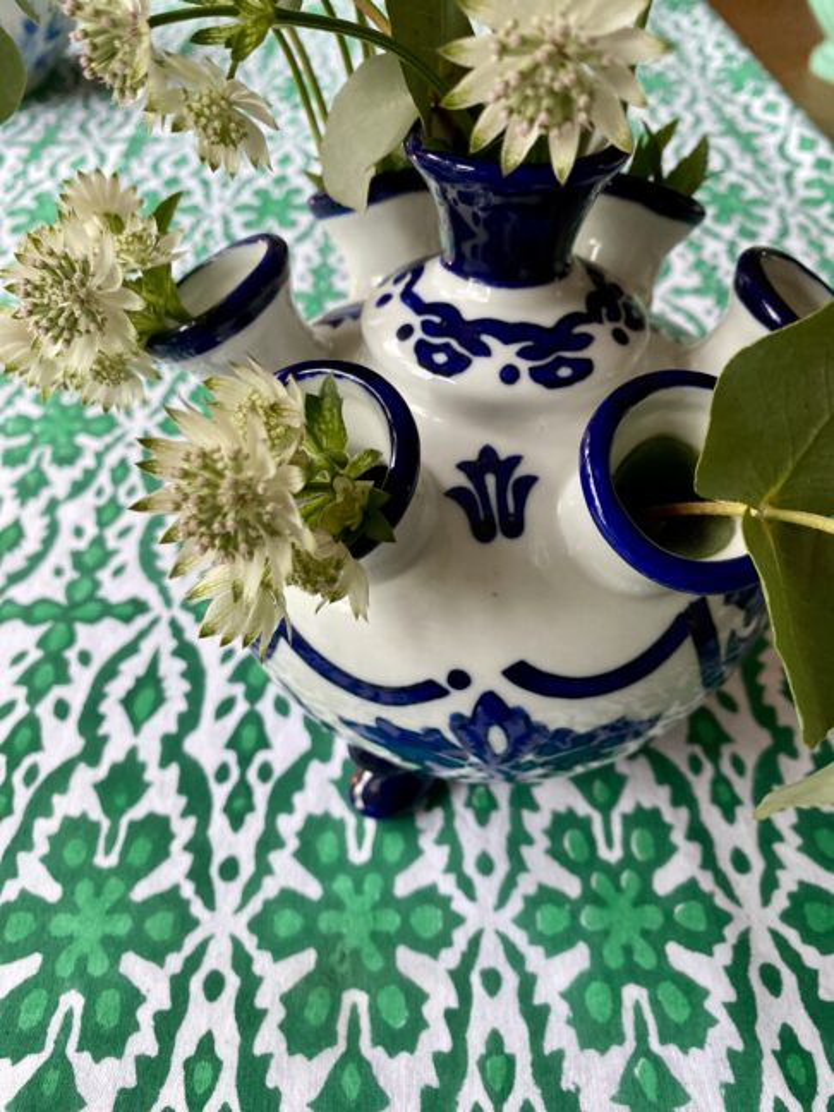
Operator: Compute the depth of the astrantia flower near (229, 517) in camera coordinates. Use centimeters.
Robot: The camera is 22.8 centimeters from the astrantia flower near (229, 517).
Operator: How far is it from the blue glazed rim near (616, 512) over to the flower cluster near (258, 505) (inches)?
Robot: Somewhere around 2.7 inches.
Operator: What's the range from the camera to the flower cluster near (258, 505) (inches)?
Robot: I'd say 9.0 inches.
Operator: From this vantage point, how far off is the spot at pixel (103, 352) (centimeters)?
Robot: 27.4 centimeters, roughly.
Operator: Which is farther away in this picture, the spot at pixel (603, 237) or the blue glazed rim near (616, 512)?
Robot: That would be the spot at pixel (603, 237).
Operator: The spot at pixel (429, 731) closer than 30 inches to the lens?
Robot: yes
